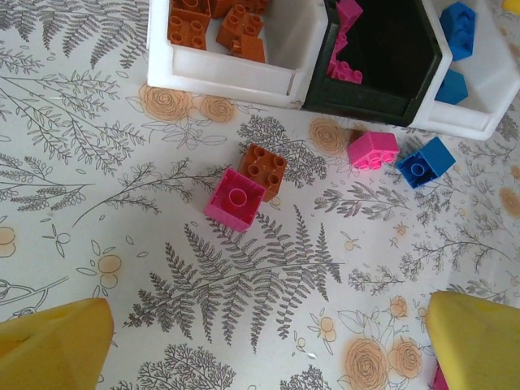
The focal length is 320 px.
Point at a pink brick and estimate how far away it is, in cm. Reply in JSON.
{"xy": [236, 202], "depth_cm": 21.5}
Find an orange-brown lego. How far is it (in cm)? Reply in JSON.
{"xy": [261, 166], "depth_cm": 23.5}
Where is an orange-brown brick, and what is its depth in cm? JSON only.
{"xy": [248, 48], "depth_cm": 25.1}
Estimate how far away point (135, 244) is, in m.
0.201
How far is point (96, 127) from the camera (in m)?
0.217
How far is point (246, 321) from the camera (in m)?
0.211
